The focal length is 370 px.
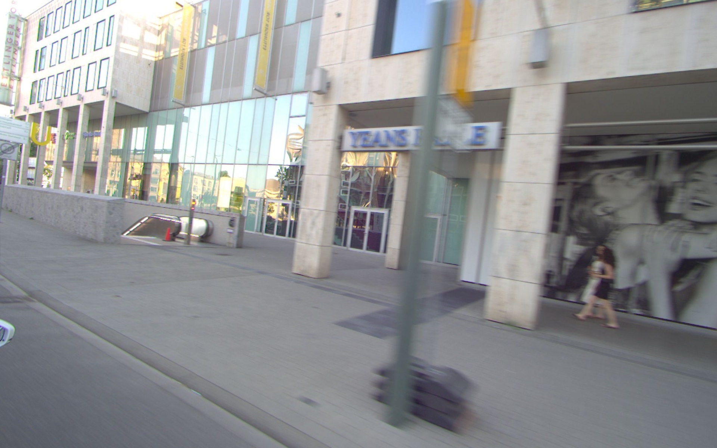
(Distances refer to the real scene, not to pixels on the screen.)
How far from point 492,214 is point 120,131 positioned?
130 ft

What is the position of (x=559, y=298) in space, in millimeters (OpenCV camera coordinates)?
(4967, 1548, 9184)

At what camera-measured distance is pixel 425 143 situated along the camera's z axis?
2869 millimetres

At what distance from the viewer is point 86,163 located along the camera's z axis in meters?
40.9

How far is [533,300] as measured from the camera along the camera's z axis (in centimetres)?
651

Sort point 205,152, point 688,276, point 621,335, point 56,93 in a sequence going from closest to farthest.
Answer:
point 621,335 → point 688,276 → point 205,152 → point 56,93

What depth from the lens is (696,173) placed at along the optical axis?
7.91 metres

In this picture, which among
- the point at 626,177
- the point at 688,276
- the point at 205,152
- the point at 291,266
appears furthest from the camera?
the point at 205,152

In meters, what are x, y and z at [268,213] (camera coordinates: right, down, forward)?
(-6.17, -1.31, 24.85)

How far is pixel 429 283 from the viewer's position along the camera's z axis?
114 inches

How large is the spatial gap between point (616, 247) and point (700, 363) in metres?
3.42

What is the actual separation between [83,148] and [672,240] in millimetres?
42445

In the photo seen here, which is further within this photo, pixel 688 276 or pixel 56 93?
pixel 56 93

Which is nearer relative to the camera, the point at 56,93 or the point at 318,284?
the point at 318,284

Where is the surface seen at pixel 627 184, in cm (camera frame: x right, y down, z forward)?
(619, -110, 852)

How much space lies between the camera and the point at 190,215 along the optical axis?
57.0 ft

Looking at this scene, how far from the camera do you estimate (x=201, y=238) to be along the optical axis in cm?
1619

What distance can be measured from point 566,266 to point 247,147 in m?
22.4

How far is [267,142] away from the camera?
24.9 metres

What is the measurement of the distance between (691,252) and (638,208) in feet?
4.27

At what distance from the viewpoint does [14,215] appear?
16.0 metres

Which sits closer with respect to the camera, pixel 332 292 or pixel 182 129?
pixel 332 292

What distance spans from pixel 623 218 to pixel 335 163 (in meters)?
6.93
